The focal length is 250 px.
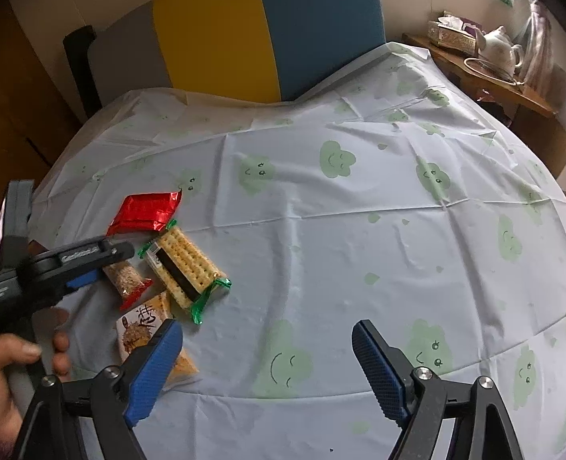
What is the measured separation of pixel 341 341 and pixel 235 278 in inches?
4.22

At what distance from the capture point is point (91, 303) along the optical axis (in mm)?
213

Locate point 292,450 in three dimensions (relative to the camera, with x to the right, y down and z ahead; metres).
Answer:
(0.011, 0.161, 0.126)

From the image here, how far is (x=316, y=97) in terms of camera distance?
660 millimetres

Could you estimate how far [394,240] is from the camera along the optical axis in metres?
0.217

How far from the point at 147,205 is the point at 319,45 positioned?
2.320 feet

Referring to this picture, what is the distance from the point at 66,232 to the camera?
293 mm

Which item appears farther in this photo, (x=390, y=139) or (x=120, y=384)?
(x=390, y=139)

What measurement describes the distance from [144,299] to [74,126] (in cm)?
150.6

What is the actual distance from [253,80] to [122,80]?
0.526 m

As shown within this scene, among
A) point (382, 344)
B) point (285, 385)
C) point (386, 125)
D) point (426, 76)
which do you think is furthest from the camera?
point (426, 76)

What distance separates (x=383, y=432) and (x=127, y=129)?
762 millimetres

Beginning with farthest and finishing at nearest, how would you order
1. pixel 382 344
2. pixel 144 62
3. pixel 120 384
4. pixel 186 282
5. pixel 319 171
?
pixel 144 62, pixel 319 171, pixel 186 282, pixel 382 344, pixel 120 384

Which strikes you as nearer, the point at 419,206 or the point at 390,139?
the point at 419,206

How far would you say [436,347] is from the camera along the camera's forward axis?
156 mm

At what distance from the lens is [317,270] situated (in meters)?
0.211

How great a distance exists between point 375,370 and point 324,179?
21.8 cm

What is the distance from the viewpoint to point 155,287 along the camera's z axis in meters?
0.222

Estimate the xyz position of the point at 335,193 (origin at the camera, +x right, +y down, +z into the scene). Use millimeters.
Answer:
(56, -39, 257)

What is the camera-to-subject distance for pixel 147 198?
10.88 inches

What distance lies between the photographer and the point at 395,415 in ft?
0.192

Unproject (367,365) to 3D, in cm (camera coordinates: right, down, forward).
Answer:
(3.8, 5.7, 9.0)

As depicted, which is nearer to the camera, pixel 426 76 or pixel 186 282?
pixel 186 282
